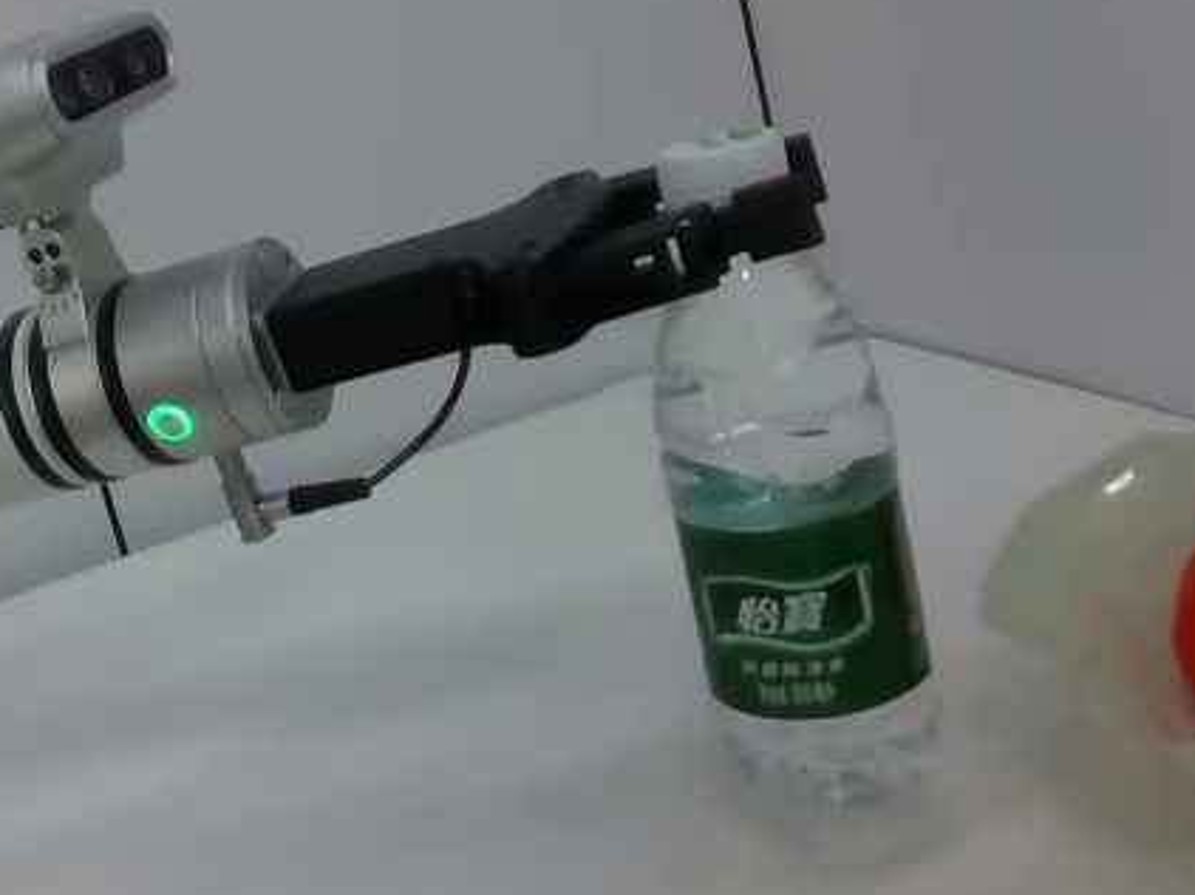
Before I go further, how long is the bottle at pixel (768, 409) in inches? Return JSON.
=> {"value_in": 6.0}
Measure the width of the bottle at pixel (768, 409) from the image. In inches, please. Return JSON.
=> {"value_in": 2.3}
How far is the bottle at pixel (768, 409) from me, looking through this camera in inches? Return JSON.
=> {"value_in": 17.6}
